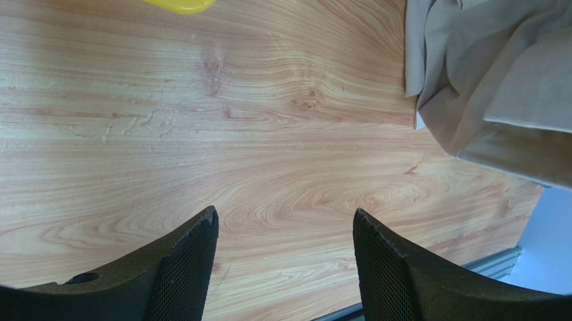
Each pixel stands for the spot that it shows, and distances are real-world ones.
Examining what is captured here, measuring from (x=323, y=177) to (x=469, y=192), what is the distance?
32.0cm

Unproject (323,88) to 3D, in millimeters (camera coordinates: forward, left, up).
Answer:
(296, -33, 63)

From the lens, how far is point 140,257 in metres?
0.089

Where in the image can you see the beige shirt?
[511,67]

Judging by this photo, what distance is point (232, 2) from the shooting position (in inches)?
8.95

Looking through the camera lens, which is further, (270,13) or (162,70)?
(270,13)

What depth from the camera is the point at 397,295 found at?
0.087m

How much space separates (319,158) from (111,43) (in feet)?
0.642

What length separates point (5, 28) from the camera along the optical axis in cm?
17.1

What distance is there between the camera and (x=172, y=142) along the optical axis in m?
0.240

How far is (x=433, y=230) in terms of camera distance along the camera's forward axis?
1.680 feet

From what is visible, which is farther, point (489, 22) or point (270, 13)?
point (489, 22)

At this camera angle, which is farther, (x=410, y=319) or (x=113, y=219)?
(x=113, y=219)

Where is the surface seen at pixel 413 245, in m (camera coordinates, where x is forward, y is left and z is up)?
(0.102, -0.039, -0.026)

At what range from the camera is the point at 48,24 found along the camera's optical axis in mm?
180

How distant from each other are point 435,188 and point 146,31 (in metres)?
0.409

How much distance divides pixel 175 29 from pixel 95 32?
4.5 centimetres

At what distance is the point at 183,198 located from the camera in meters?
0.261
